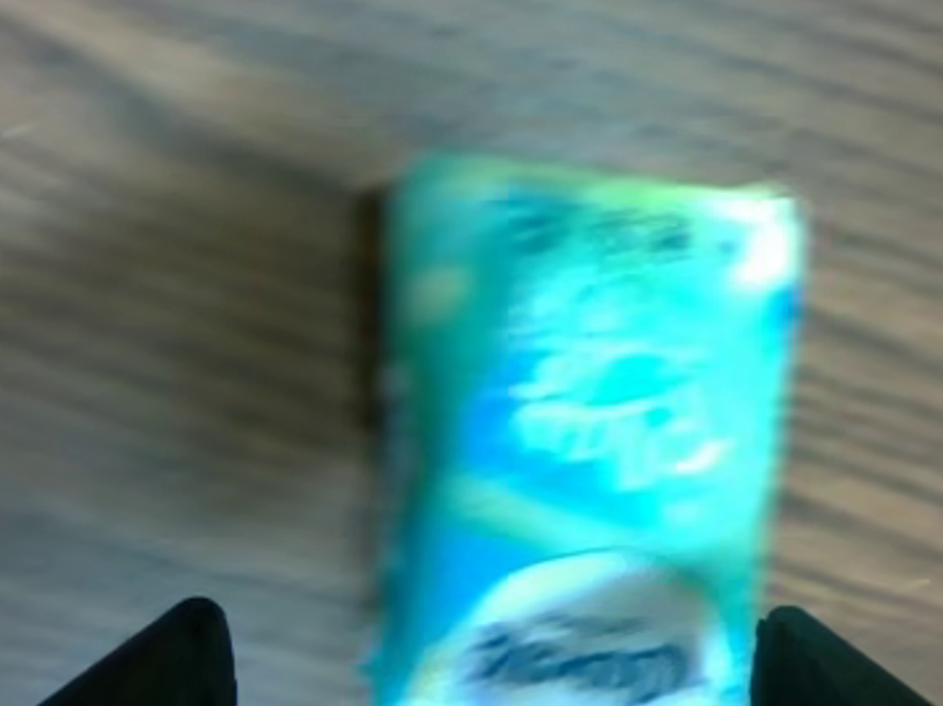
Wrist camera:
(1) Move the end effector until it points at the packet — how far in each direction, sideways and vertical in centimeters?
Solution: 1.1 centimetres right, 3.4 centimetres up
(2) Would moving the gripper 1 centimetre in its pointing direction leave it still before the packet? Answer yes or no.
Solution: yes
